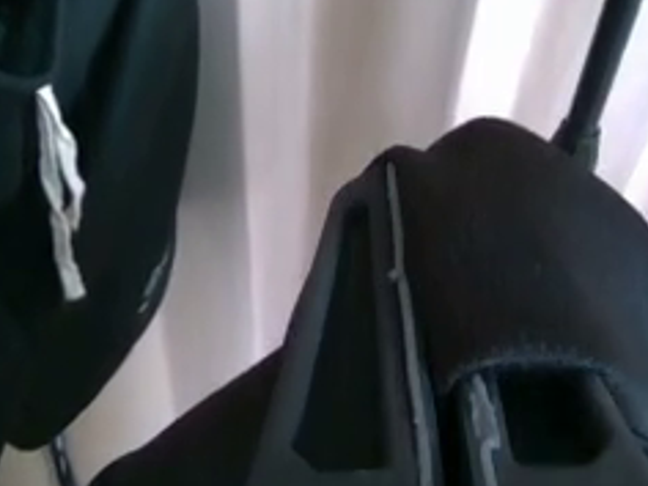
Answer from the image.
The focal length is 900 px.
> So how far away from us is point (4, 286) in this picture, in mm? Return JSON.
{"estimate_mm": 482}
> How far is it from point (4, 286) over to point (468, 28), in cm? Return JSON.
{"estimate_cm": 39.4}
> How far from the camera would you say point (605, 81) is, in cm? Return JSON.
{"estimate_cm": 51.0}
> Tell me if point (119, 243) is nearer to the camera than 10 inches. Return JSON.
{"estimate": false}
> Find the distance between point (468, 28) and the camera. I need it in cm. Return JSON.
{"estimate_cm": 68.6}
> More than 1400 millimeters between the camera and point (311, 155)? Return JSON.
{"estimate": false}
